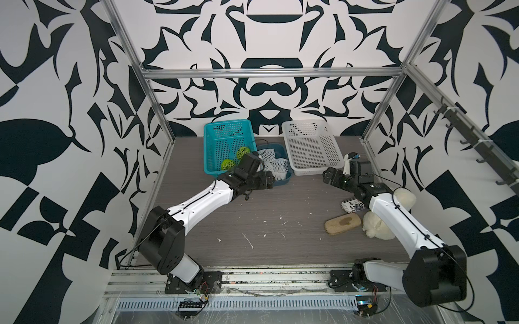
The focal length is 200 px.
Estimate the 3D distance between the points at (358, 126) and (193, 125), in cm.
96.1
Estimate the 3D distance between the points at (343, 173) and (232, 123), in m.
0.669
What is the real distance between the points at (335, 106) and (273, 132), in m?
0.373
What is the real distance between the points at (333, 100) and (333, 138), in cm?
20.4
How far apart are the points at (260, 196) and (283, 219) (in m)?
0.160
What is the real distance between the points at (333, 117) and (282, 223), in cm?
67.9
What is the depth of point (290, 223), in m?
0.902
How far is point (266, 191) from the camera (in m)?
0.749
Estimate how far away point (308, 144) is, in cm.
119.4
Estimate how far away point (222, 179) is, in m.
0.605
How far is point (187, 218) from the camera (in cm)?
46.3
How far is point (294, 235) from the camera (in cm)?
87.4
